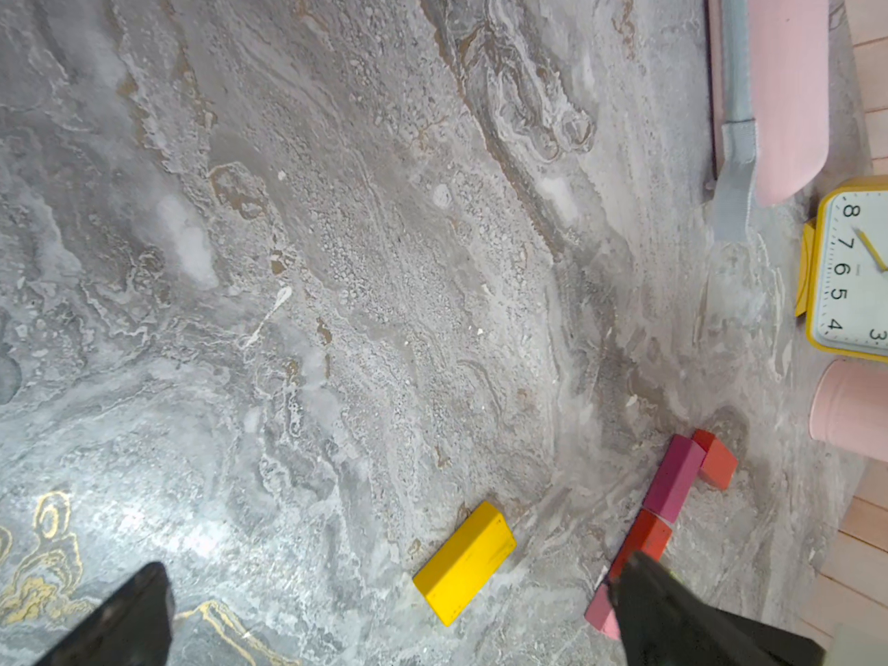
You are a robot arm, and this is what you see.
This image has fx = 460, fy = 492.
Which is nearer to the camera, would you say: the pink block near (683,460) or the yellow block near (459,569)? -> That's the yellow block.
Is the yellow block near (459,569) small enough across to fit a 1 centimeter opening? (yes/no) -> no
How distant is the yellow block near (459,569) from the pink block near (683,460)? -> About 0.216 meters, straight-line.
